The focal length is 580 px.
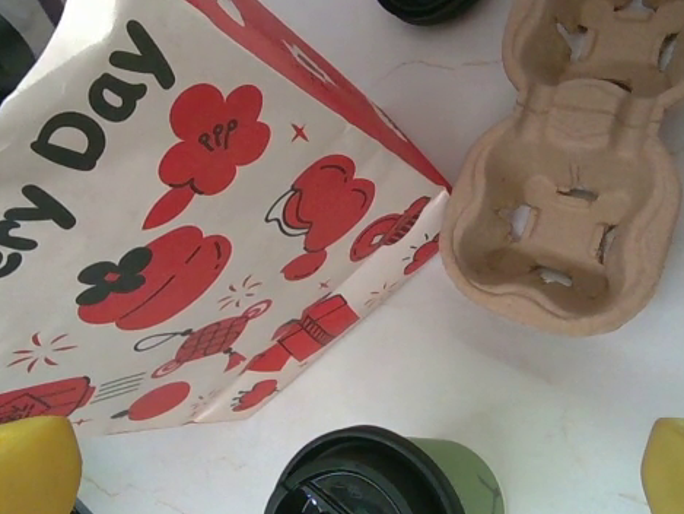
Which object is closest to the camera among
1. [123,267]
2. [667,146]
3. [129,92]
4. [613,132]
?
[129,92]

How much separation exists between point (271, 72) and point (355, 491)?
155 mm

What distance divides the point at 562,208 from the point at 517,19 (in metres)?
0.104

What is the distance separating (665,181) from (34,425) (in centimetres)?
25.9

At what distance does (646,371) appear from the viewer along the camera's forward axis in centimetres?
28.4

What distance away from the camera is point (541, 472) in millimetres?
300

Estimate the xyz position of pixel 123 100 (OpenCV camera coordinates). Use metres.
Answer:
(-0.057, -0.041, 0.149)

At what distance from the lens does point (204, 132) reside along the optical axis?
17.3 cm

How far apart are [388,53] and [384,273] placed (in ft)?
0.562

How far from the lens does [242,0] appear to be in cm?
22.8

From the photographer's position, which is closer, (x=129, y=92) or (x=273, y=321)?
(x=129, y=92)

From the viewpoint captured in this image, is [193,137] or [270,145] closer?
[193,137]

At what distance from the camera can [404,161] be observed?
0.853 ft

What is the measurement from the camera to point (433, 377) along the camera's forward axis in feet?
1.118

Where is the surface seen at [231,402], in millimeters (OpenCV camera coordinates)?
(-69, 90, 360)

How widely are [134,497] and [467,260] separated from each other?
32.3 centimetres

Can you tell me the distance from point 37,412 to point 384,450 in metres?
0.143

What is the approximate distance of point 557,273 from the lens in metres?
0.310

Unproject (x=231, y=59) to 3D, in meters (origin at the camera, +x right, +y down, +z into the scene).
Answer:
(-0.032, -0.057, 0.163)

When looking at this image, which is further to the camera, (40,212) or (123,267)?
(123,267)

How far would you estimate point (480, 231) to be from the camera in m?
0.307

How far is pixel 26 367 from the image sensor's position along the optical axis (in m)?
0.208

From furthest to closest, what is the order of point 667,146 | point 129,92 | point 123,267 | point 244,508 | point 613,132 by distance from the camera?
point 244,508
point 667,146
point 613,132
point 123,267
point 129,92
